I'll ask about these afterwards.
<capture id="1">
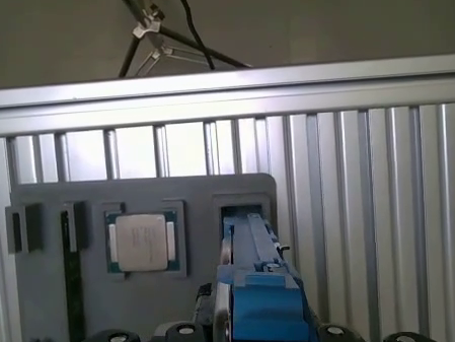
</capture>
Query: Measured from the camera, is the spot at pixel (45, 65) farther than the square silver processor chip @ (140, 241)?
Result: yes
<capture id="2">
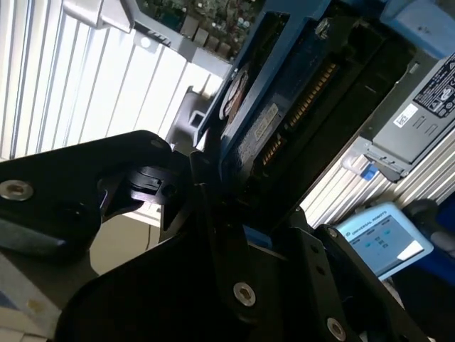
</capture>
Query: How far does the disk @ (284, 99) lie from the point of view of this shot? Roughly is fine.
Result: 0.10 m
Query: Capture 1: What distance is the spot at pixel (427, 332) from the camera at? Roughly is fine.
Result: 0.32 m
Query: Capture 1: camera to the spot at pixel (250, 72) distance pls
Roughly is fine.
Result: 0.31 m
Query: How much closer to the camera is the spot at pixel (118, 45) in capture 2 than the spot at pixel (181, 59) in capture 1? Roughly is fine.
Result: 0.59 m
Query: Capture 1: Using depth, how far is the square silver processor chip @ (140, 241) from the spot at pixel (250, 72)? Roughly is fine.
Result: 0.15 m
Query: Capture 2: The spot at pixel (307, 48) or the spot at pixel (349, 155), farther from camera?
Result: the spot at pixel (349, 155)
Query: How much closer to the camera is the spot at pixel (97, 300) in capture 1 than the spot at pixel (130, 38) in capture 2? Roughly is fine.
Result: 0.10 m
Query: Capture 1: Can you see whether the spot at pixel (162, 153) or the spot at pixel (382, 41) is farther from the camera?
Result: the spot at pixel (382, 41)
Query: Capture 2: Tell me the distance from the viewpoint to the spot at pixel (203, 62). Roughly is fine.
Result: 0.27 m
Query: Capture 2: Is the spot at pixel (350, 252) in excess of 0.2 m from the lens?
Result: no
